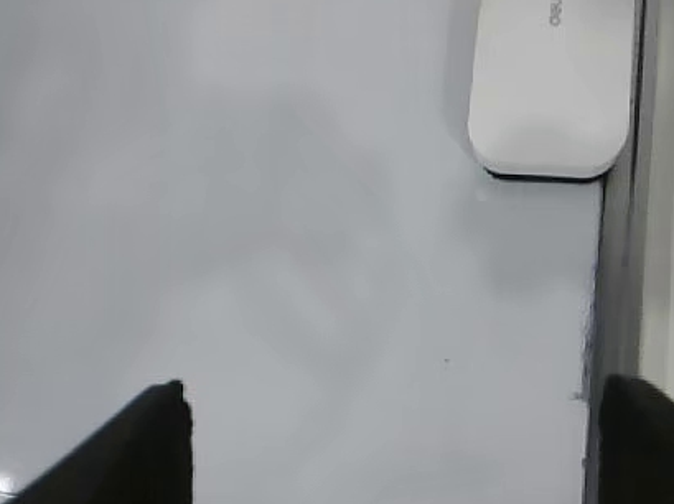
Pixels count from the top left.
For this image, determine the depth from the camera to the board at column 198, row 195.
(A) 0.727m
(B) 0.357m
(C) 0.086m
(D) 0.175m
(B)
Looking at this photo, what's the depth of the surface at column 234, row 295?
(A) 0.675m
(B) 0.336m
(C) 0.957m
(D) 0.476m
(B)
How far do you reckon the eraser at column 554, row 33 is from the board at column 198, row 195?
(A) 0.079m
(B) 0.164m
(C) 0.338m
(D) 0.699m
(B)
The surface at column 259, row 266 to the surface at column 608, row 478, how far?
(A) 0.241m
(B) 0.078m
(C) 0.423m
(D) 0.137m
(A)
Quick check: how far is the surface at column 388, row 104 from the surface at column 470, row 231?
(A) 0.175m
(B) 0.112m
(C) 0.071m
(C)
